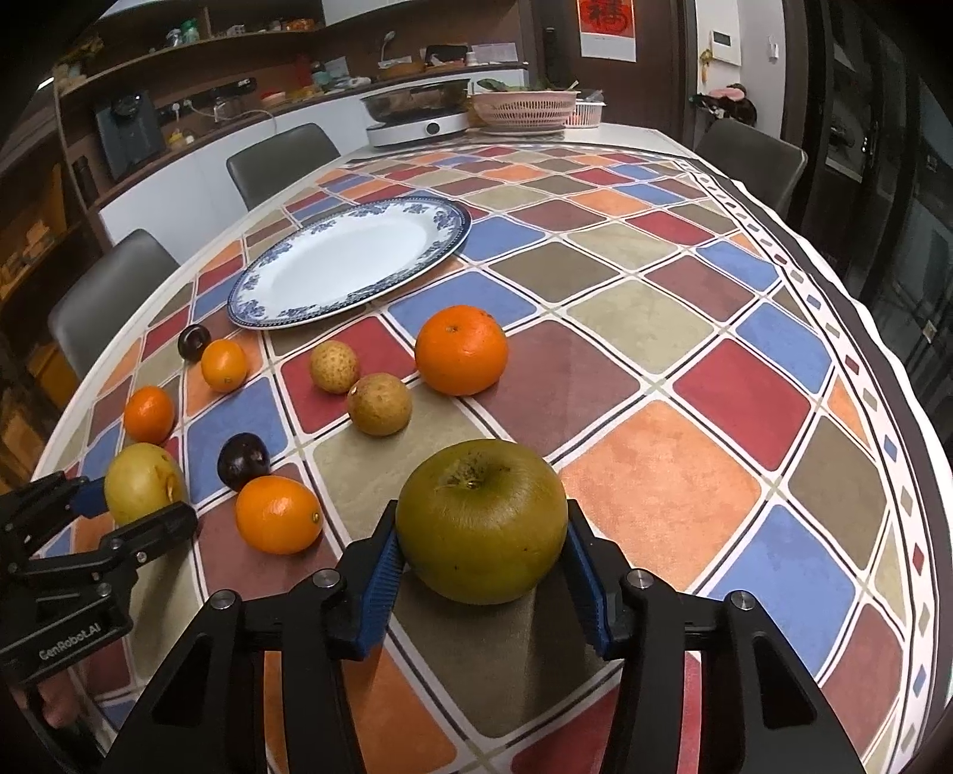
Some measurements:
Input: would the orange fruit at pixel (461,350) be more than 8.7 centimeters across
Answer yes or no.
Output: no
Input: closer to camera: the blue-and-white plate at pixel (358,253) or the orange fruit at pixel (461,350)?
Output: The orange fruit is closer.
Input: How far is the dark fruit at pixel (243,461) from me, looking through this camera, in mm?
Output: Roughly 132 millimeters from the viewpoint.
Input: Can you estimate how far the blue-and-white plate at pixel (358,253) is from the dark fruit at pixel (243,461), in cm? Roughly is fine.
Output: roughly 21 centimeters
